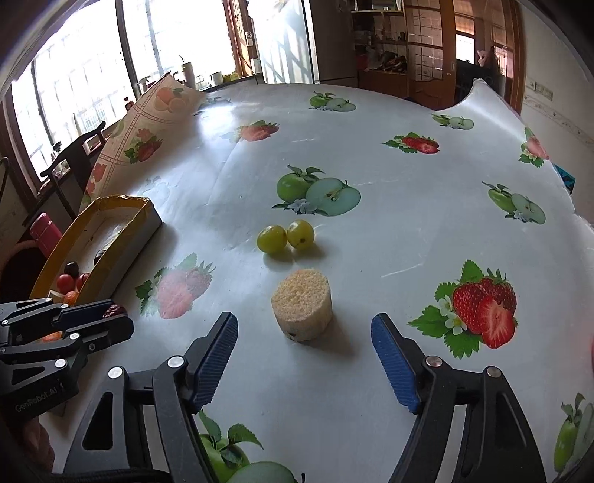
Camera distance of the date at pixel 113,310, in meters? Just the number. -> 0.117
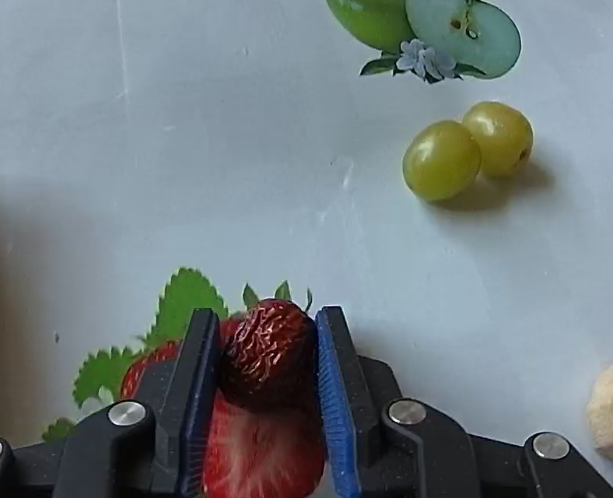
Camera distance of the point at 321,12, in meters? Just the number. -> 0.173
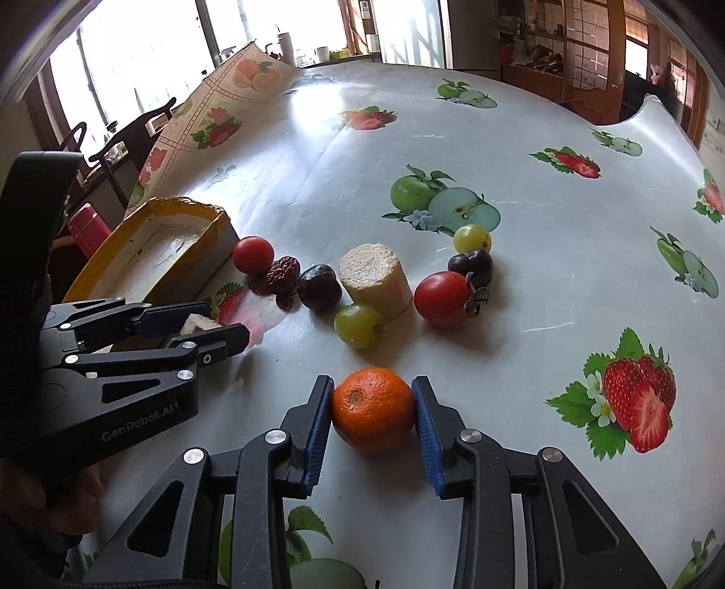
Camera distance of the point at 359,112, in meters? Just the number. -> 0.311
